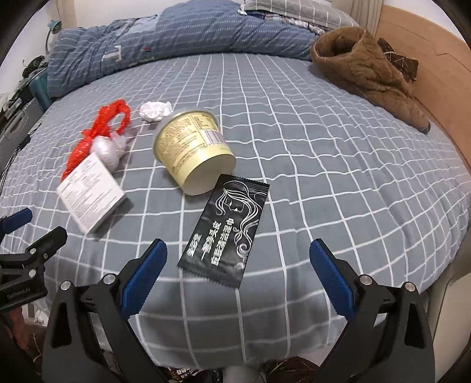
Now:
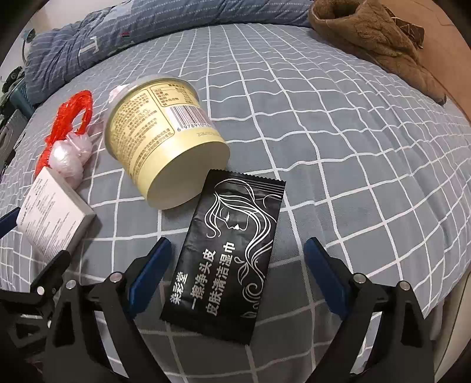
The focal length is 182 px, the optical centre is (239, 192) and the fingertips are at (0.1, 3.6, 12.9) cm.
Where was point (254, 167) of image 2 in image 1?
[250, 176]
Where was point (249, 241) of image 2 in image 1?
[243, 218]
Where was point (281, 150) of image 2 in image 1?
[270, 166]
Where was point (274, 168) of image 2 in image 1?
[263, 177]
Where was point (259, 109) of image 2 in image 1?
[258, 136]
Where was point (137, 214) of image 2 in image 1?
[165, 198]
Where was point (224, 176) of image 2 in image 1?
[230, 179]
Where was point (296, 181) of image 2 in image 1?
[278, 186]
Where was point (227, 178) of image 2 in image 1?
[232, 180]
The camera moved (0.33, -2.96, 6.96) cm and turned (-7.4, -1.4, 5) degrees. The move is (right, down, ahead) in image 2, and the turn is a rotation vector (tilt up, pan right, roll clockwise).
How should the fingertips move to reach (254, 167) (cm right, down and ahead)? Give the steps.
In image 1: (250, 176)
Lens distortion: small
Without the rotation = (250, 176) rotated by (7.4, 1.4, -5) degrees = (252, 151)
Disparity in y = 151 - 167 = -16 px
Pixels from centre = 151 - 192 = -41 px
Depth = (focal length * move down - pixels from centre * move ahead) / disparity = (182 * (-2.96) - (-41) * 6.96) / (-16) = (-538.72 - (-285.36)) / (-16) = -253.36 / (-16) = 15.8 cm
Right of the camera = (x - centre x) * depth / focal length = (254 - 239) * 15.8 / 182 = 1.3 cm
Down from the camera = (y - centre y) * depth / focal length = (167 - 192) * 15.8 / 182 = -2.2 cm
From the fingertips = (right, down, depth) - fingertips = (1.3, -2.2, 15.8) - (0.1, 3.6, 12.9) = (1.2, -5.8, 2.9) cm
Between the fingers? no
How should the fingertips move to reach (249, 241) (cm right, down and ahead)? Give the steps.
In image 1: (243, 218)
Lens distortion: small
Without the rotation = (243, 218) rotated by (7.4, 1.4, -5) degrees = (249, 194)
Disparity in y = 194 - 241 = -47 px
Pixels from centre = 194 - 192 = 2 px
Depth = (focal length * move down - pixels from centre * move ahead) / disparity = (182 * (-2.96) - 2 * 6.96) / (-47) = (-538.72 - 13.92) / (-47) = -552.64 / (-47) = 11.8 cm
Right of the camera = (x - centre x) * depth / focal length = (249 - 239) * 11.8 / 182 = 0.6 cm
Down from the camera = (y - centre y) * depth / focal length = (241 - 192) * 11.8 / 182 = 3.2 cm
From the fingertips = (right, down, depth) - fingertips = (0.6, 3.2, 11.8) - (0.1, 3.6, 12.9) = (0.5, -0.4, -1.1) cm
Between the fingers? yes
